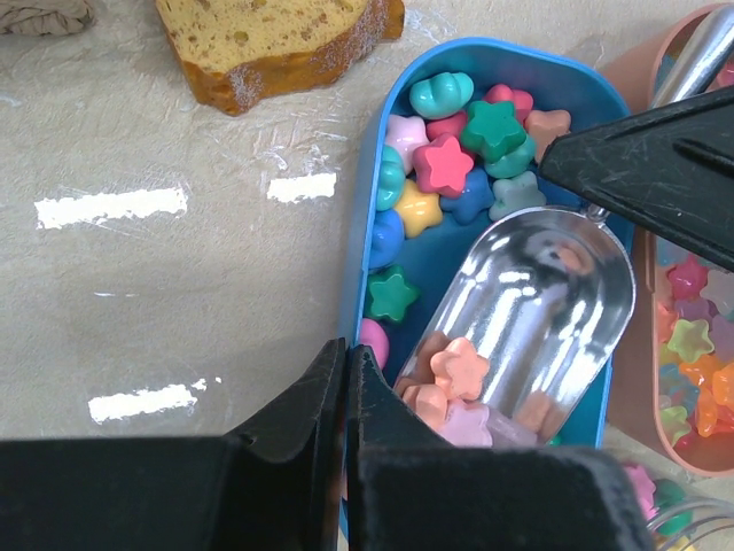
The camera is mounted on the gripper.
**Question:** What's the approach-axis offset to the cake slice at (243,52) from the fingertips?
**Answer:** Roughly 7.5 centimeters.

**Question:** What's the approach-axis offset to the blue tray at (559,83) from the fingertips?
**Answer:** Roughly 8.2 centimeters.

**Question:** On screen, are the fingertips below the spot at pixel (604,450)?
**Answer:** No.

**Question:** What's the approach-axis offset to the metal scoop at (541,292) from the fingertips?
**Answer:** Roughly 2.1 centimeters.

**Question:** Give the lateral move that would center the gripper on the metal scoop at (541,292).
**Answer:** Right: 6.8 centimeters.

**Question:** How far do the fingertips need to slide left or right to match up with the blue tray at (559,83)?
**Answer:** Right: 7.7 centimeters.

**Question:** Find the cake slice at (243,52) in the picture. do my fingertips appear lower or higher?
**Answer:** Lower.

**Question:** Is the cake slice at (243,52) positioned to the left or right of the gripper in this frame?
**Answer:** Left.

